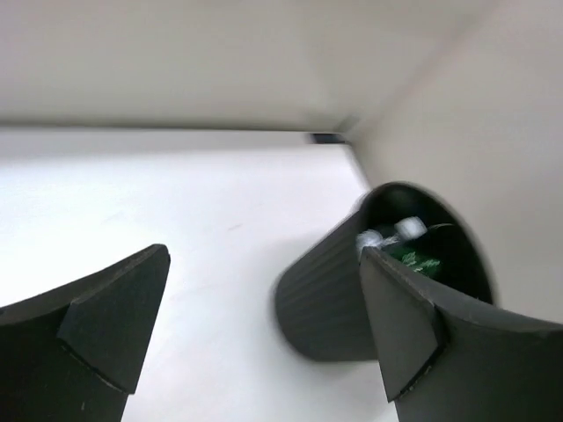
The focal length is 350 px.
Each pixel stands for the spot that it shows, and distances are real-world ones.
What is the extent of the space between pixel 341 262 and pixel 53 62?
1.503ft

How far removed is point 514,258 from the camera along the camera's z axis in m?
0.67

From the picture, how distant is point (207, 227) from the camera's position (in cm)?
59.9

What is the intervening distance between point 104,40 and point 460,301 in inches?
20.24

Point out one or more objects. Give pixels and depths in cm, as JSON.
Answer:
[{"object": "bin", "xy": [331, 290], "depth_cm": 44.9}]

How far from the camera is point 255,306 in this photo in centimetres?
57.9

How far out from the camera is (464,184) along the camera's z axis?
73.0 centimetres

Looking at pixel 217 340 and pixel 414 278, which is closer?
pixel 414 278

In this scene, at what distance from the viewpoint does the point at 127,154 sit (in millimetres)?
583

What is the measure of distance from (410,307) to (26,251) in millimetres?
517

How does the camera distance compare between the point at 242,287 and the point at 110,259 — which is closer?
the point at 110,259

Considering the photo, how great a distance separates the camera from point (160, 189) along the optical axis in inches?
23.05

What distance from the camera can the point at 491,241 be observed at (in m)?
0.70

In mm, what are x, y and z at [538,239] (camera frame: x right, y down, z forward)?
(489, 47, 633)

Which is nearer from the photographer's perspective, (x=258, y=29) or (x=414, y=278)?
(x=414, y=278)

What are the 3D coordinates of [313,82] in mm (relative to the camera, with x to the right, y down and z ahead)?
(76, -260, 678)

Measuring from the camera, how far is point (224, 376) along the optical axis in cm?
50.8

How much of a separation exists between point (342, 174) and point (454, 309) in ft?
2.52
